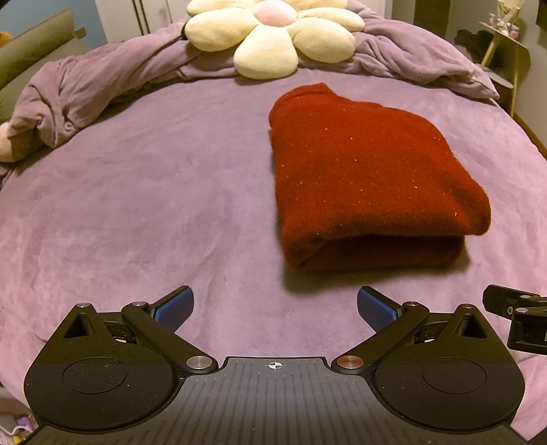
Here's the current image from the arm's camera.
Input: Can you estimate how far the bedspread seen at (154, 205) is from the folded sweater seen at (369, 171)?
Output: 29.2 cm
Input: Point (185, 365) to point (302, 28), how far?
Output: 72.8 cm
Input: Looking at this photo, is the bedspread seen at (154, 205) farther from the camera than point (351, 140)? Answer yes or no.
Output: Yes
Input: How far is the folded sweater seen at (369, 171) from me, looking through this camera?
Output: 21.4 cm
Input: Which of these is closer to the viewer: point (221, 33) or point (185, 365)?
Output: Point (185, 365)
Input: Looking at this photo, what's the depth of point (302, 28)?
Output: 51.9 cm
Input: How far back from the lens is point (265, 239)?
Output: 29.4 cm
